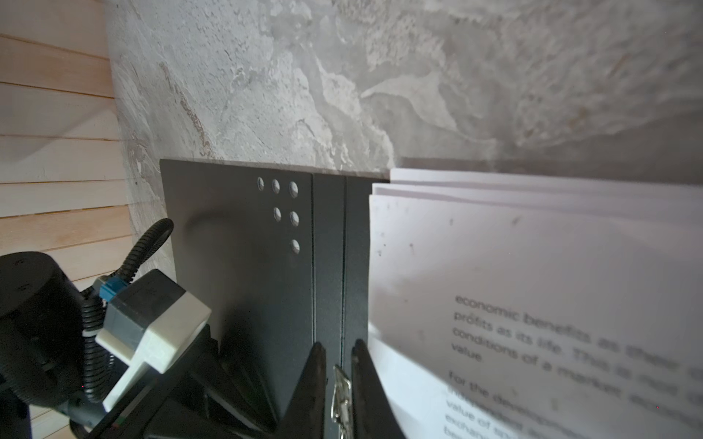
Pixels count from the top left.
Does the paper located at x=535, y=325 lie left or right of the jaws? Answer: right
